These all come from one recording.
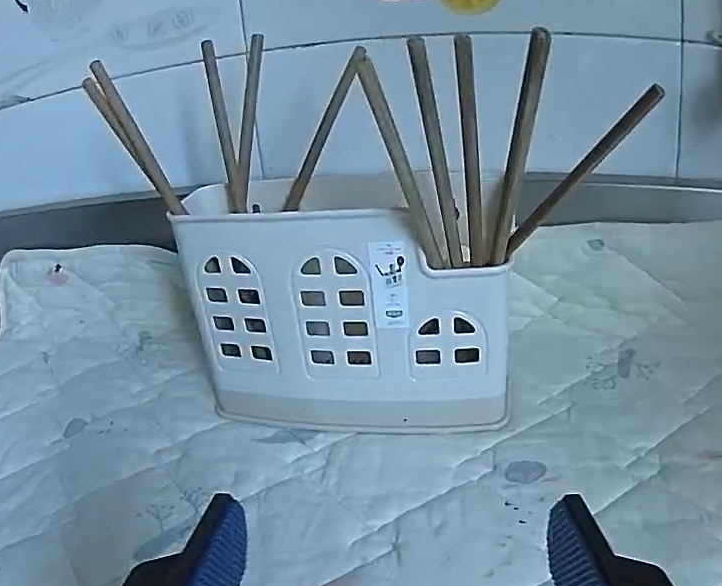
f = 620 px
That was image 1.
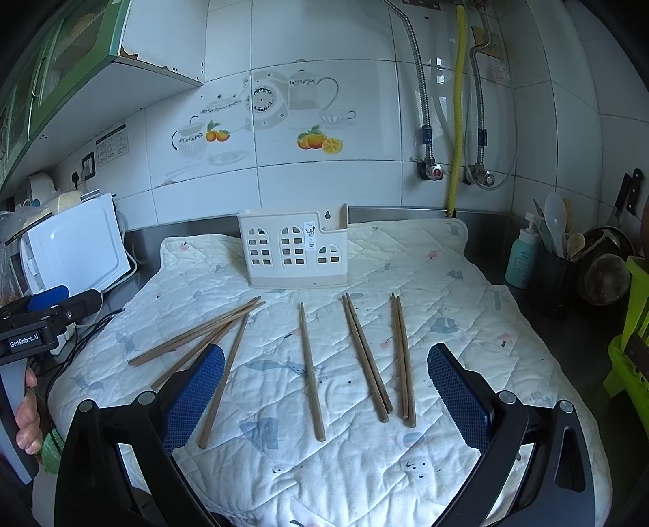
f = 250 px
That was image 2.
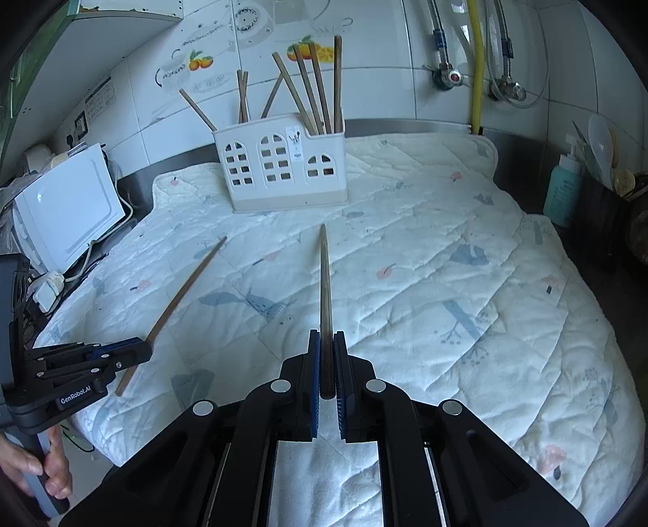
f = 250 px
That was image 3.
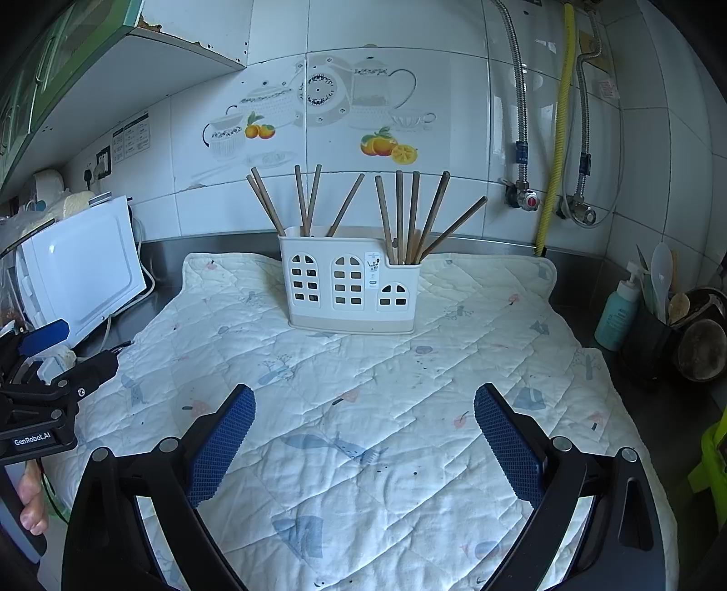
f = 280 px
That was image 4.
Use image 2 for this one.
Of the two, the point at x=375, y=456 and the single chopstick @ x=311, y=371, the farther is the single chopstick @ x=311, y=371.
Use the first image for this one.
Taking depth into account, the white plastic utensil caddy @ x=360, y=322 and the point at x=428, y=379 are 53 mm apart.
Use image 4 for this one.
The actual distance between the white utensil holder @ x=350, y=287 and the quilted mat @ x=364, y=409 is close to 166 mm.
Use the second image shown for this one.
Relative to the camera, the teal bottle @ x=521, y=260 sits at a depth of 399 mm.
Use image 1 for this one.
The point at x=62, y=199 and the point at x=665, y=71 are 546 mm apart.
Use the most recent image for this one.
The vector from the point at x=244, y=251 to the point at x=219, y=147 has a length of 231 mm.
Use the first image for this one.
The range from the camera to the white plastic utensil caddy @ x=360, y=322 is 343 mm.
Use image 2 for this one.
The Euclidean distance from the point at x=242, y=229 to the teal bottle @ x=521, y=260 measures 556 mm.
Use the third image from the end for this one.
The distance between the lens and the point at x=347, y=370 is 280 mm.
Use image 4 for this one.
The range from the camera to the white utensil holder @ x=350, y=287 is 378 mm.
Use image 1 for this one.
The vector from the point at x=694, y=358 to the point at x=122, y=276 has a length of 481 mm.
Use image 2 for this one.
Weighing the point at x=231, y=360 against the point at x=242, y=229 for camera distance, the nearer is the point at x=231, y=360.
